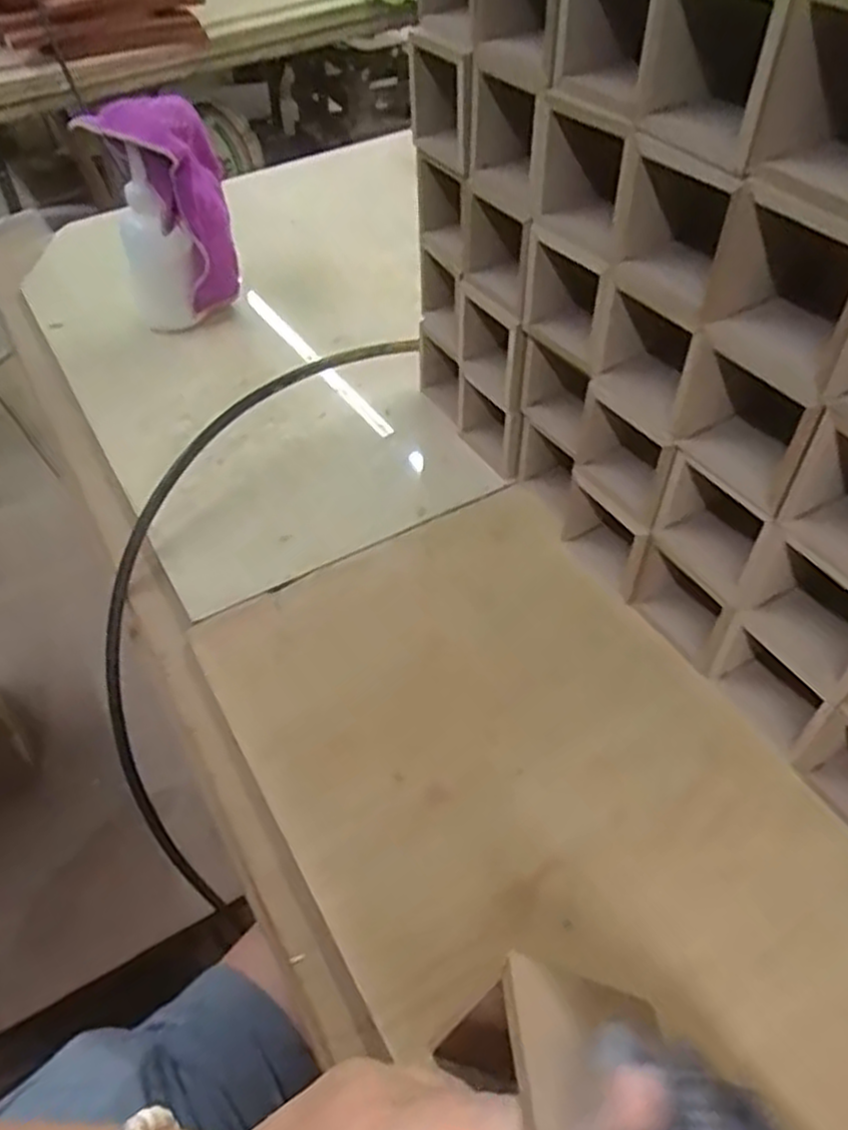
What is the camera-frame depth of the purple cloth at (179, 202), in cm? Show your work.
Edges: (115, 99), (238, 297)
Real size across the view ≈ 19.3 cm
Size in pixels = √((238 − 115)² + (297 − 99)²) = 233 px
Focal length ≈ 780 px
Distance from the camera = focal length × real size / size in pixels = 780 × 19.3 / 233 = 64.6 cm
